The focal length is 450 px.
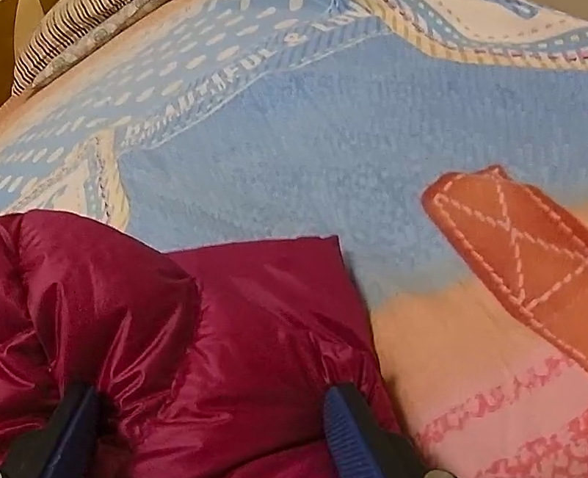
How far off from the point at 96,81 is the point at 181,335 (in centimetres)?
73.5

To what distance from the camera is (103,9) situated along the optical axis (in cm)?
105.5

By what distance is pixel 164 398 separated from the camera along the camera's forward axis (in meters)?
0.109

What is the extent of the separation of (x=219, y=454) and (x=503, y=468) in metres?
0.075

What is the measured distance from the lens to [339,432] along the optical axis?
103 mm

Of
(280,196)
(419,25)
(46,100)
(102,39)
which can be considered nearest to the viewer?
(280,196)

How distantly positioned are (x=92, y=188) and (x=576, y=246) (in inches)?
13.39

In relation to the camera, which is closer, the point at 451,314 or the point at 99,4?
the point at 451,314

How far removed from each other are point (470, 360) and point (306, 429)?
5.5 centimetres

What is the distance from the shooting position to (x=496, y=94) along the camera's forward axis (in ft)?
0.721

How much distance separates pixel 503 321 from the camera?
0.434ft

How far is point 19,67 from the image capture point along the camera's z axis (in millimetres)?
1078

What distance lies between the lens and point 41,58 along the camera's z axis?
1056 mm

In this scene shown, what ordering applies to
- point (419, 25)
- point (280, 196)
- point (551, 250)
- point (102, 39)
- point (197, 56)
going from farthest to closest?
point (102, 39) → point (197, 56) → point (419, 25) → point (280, 196) → point (551, 250)

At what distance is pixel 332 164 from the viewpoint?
0.231m

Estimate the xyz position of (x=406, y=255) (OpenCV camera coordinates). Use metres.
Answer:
(0.043, 0.006, 0.169)

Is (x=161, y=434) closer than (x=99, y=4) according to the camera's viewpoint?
Yes

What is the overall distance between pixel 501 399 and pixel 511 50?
0.732 feet

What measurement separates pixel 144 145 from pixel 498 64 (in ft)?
0.907

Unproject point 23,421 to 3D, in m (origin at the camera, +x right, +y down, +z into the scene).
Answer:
(-0.072, 0.050, 0.101)

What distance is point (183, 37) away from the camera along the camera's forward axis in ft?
2.050

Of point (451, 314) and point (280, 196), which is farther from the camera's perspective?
point (280, 196)

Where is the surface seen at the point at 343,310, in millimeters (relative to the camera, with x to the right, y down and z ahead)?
(15, 22, 139)
